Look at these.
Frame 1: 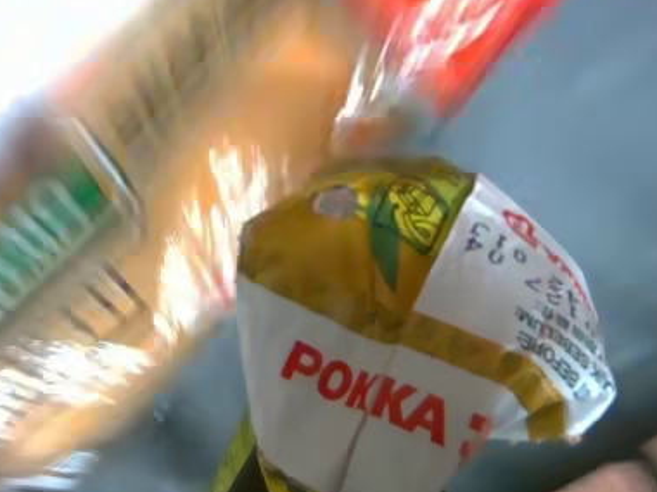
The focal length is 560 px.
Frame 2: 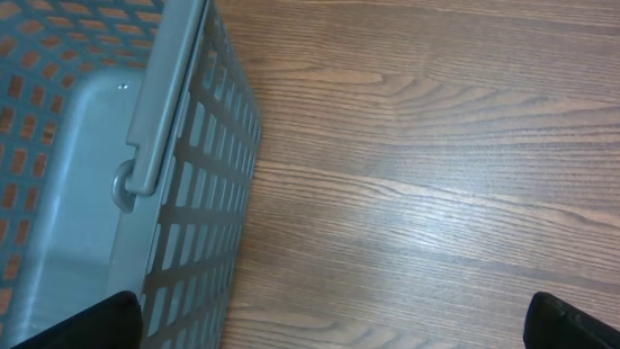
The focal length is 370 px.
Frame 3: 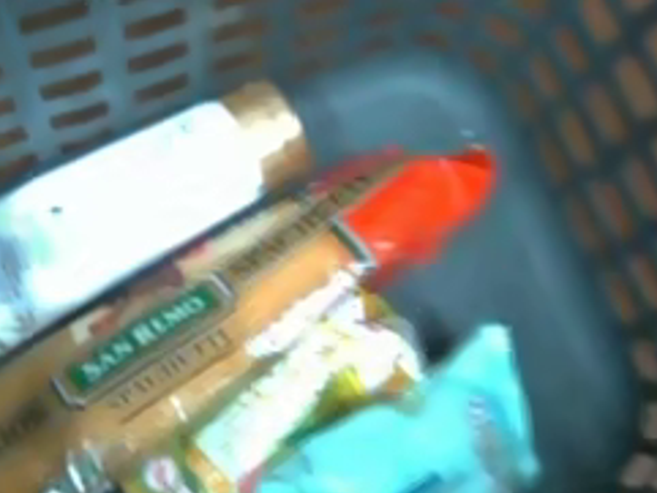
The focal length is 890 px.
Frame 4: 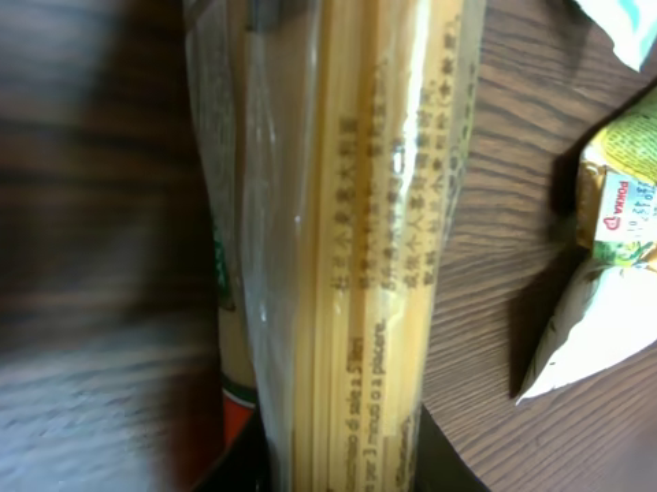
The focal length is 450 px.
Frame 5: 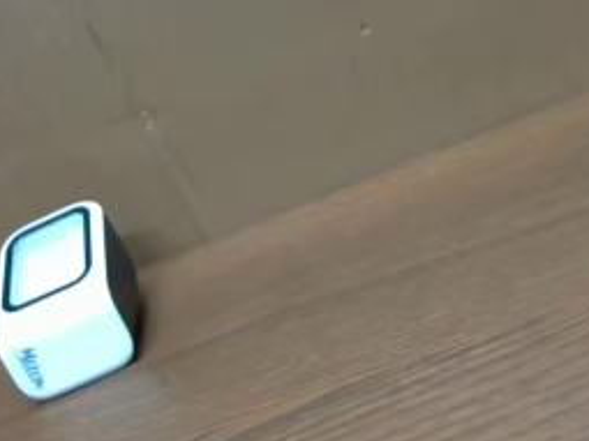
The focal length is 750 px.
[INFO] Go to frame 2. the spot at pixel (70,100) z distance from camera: 45.3 cm
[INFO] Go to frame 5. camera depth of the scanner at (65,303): 52.0 cm
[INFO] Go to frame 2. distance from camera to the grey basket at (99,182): 44.6 cm
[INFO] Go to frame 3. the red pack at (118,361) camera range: 35.3 cm
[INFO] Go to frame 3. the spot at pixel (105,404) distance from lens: 34.3 cm
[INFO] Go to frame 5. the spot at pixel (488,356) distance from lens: 38.7 cm
